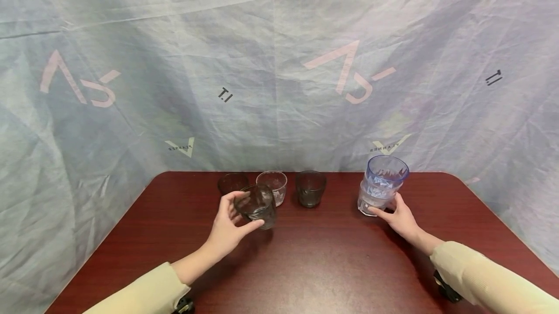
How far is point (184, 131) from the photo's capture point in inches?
23.76

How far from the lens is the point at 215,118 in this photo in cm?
54.0

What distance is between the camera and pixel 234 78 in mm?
474

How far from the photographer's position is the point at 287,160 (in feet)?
2.17

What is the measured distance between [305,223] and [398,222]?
0.22 m

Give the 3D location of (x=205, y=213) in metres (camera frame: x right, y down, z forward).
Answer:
(-0.222, 0.191, 0.623)

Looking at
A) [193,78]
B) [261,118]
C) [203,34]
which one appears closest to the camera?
[203,34]

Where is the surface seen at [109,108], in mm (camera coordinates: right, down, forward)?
(-429, -135, 524)

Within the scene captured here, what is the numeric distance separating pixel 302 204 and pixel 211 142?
0.33 meters

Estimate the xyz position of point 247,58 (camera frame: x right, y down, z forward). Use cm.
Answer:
(-6.7, -23.1, 43.8)

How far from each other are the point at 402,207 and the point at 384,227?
0.07m

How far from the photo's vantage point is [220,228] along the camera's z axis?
0.38 meters

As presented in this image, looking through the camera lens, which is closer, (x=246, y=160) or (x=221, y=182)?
(x=221, y=182)

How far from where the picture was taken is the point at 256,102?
50.8cm

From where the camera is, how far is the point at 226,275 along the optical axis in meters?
0.44

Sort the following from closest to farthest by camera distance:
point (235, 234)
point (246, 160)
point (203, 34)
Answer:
1. point (235, 234)
2. point (203, 34)
3. point (246, 160)

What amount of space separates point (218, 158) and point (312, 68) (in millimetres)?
411

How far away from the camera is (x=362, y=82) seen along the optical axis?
0.46 m

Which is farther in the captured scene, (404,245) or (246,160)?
(246,160)

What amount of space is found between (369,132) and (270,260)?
1.468ft

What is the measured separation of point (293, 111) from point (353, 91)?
0.15m

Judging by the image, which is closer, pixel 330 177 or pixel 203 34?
pixel 203 34

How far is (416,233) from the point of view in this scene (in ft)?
1.42
